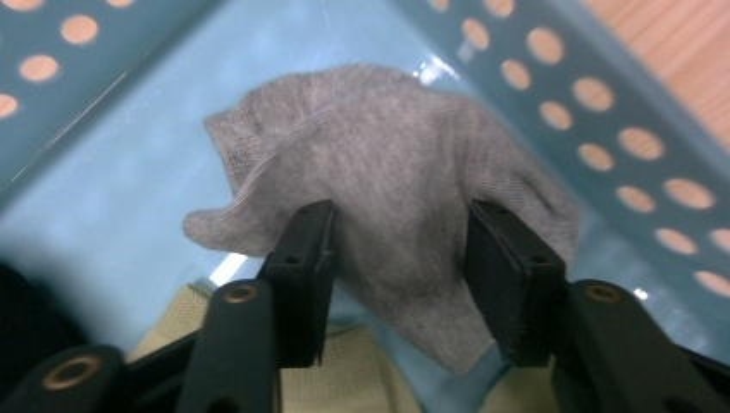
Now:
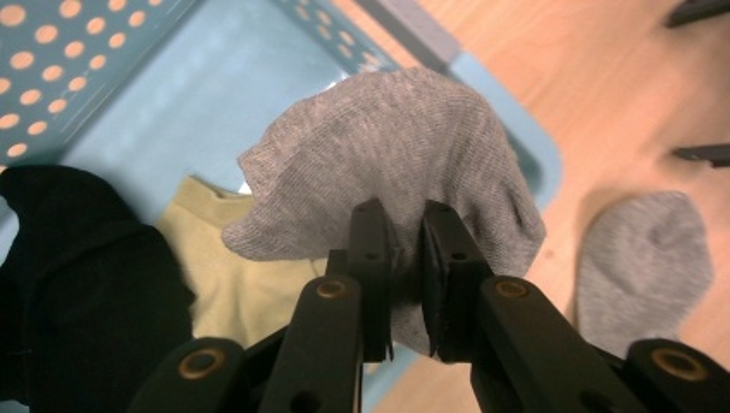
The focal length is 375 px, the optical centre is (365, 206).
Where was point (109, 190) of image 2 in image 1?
[36, 307]
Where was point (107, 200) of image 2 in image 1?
[26, 330]
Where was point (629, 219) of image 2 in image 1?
out of view
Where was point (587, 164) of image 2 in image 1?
out of view
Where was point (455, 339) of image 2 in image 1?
on the gripper
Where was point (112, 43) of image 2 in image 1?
[69, 35]
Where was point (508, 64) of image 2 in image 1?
out of view
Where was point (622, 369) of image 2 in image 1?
on the gripper
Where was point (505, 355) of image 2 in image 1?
on the gripper
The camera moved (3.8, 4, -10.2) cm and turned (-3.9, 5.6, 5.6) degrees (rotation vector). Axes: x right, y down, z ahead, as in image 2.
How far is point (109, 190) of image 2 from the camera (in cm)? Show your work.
Same point in image 1: (36, 307)
Lens distortion: small
With the camera's turn undone = (36, 307) rotated by (3.9, -5.6, -5.6) degrees = (-16, 324)
Shift in y = 324 - 190 = 134 px
Pixels from centre = 324 - 206 = 118 px
Depth = (focal length * move down - pixels from centre * move ahead) / shift = (375 * 4 - 118 * (-10.2)) / 134 = (1500 - (-1203.6)) / 134 = 2703.6 / 134 = 20.2 cm
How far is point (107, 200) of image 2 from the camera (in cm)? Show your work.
Same point in image 1: (26, 330)
Lens distortion: small
With the camera's turn undone = (26, 330) rotated by (3.9, -5.6, -5.6) degrees = (-23, 349)
Shift in y = 349 - 200 = 149 px
Pixels from centre = 349 - 206 = 143 px
Depth = (focal length * move down - pixels from centre * move ahead) / shift = (375 * 4 - 143 * (-10.2)) / 149 = (1500 - (-1458.6)) / 149 = 2958.6 / 149 = 19.9 cm
